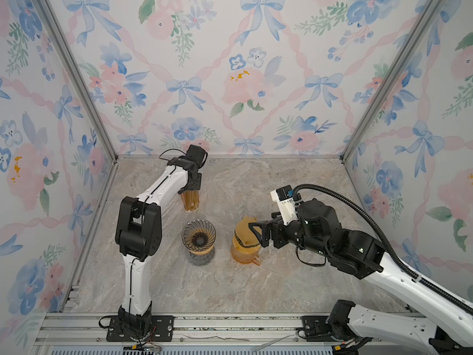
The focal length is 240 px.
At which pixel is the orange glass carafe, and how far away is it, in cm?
(247, 258), 90.0 cm
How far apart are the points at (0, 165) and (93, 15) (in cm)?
56.4
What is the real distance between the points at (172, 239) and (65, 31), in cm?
83.0
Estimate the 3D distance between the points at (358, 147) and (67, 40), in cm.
131.5
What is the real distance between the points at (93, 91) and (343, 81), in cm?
102.2
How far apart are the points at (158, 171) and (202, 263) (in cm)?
52.7
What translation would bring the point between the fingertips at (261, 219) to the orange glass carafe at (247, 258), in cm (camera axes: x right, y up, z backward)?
-1.3, -17.7, -20.9
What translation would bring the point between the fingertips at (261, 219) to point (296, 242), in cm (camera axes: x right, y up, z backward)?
6.0, -3.7, 12.0
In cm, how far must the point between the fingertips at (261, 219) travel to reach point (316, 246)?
18.9
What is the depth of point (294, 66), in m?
0.941
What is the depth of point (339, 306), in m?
0.688
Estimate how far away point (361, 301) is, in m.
0.815
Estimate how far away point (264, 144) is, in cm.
124.2
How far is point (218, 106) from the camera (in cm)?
107.4
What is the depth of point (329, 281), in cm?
85.3
